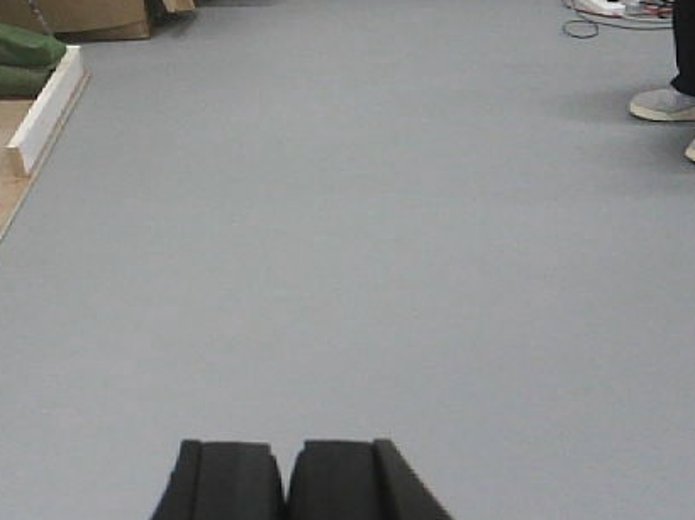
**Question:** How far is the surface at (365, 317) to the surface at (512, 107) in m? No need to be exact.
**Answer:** About 1.0 m

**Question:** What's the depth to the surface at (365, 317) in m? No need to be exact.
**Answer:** About 1.6 m

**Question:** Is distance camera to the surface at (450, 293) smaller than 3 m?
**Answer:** Yes

